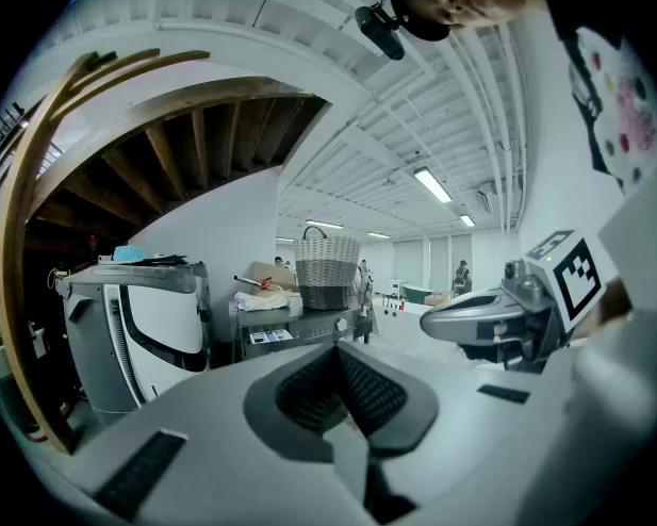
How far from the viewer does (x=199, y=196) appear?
147.8cm

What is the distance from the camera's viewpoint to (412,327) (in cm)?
244.2

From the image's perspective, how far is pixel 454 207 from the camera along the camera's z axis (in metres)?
3.065

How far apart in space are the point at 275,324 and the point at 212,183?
6.064ft

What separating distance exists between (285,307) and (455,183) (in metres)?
2.809

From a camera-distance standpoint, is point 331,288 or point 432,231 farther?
point 432,231

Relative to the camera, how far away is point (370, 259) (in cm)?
569.2

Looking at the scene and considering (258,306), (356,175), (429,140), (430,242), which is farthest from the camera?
(430,242)

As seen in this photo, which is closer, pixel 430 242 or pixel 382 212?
pixel 382 212

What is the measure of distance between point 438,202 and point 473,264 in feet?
9.464

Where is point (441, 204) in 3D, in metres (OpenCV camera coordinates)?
(2.285, -1.176, 2.728)

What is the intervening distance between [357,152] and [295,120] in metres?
0.934

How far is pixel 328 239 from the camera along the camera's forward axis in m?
0.839

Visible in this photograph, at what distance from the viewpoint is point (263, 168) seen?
185.4 cm

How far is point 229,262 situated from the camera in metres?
1.768

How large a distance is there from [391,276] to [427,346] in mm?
3472

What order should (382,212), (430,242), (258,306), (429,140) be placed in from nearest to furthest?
1. (258,306)
2. (429,140)
3. (382,212)
4. (430,242)

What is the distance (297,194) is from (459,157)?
2.856 m

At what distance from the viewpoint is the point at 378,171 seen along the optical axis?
89.76 inches

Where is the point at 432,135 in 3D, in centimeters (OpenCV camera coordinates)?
(114.7, -140.7, 128.5)

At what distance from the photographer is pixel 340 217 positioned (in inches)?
174.62

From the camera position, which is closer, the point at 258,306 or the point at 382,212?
the point at 258,306

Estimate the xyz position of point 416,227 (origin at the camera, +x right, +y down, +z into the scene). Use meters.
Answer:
(2.845, -1.149, 4.690)
